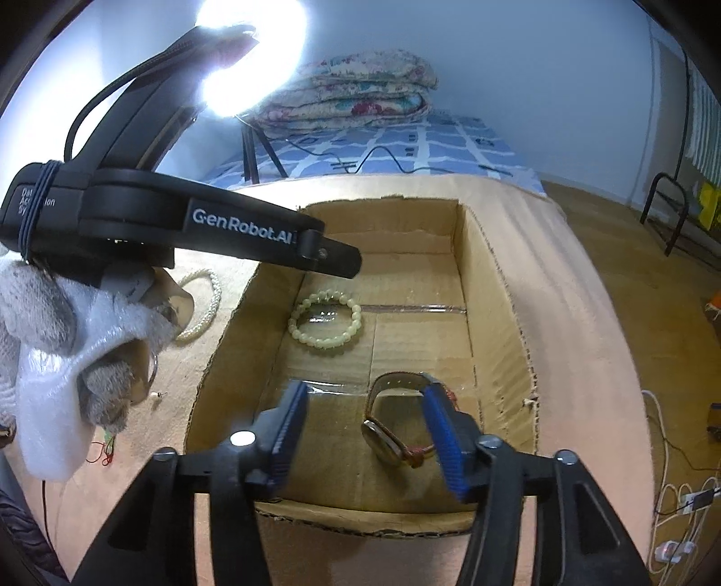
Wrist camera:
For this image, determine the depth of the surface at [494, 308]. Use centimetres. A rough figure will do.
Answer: Estimated at 17 cm.
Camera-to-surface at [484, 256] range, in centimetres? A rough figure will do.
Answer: It's 20 cm away.
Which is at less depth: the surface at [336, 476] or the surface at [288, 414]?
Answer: Looks like the surface at [288, 414].
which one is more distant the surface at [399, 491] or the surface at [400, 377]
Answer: Farther: the surface at [400, 377]
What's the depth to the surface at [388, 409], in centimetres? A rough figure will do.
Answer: It's 17 cm away.
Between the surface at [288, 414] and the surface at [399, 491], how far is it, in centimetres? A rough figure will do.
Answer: They're about 10 cm apart.
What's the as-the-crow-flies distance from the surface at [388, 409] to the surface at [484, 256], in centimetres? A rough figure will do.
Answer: It's about 13 cm.
